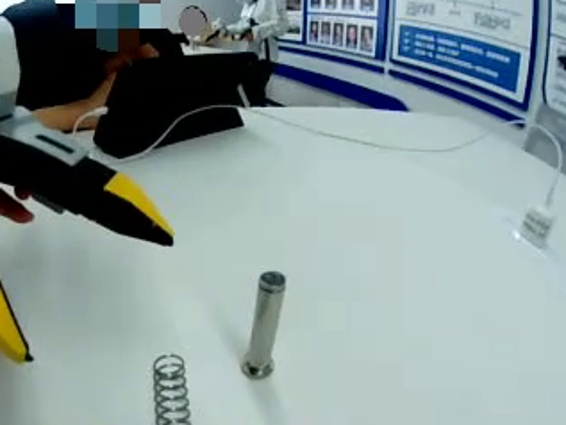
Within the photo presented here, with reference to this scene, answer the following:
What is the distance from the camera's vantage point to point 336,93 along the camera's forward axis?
10.703 ft

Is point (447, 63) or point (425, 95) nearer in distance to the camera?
point (447, 63)

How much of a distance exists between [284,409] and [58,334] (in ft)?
0.422

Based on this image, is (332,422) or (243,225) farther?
(243,225)

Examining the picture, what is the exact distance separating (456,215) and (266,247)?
0.236 meters

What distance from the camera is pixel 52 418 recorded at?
12.6 centimetres

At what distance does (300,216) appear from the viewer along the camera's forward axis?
330mm

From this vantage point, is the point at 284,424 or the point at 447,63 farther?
the point at 447,63

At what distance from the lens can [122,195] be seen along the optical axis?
0.598 feet

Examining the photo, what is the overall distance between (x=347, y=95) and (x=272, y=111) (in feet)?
8.699

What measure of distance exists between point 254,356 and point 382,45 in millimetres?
2934

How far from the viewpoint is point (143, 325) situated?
190mm

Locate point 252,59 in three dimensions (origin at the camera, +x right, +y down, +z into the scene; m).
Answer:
(-0.033, -0.221, 0.515)

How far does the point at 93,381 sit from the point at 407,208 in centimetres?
33.0

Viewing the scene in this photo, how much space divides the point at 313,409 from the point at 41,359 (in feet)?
0.462

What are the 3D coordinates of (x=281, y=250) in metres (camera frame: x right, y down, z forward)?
(-0.001, 0.028, 0.278)

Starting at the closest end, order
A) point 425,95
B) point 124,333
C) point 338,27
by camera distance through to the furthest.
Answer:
point 124,333
point 425,95
point 338,27

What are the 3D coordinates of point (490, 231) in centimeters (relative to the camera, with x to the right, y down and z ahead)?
(23.0, 1.3, 36.8)

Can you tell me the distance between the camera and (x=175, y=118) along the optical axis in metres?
0.473

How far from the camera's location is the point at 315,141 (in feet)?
1.788

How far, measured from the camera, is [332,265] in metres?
0.271

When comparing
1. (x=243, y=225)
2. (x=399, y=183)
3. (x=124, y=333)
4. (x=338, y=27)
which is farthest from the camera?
(x=338, y=27)

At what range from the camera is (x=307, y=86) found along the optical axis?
3610mm
